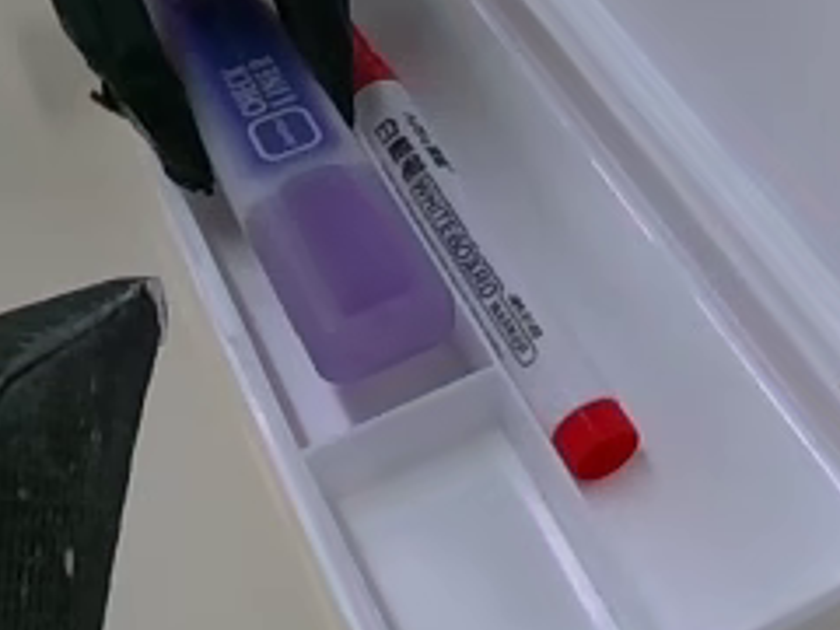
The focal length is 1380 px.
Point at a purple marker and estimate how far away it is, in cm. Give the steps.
Position in the image: (362, 295)
Edges: (228, 198), (348, 134)
Span in pixels = sqrt((348 - 228)^2 + (198 - 134)^2) = 136 px
Real span: about 2.5 cm
Distance = focal length * real span / span in pixels = 1380 * 2.5 / 136 = 25.4 cm
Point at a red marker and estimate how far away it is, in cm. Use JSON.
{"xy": [558, 376], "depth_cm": 23.5}
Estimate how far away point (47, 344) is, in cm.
8.3
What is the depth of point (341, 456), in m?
0.233
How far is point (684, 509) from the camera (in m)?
0.229
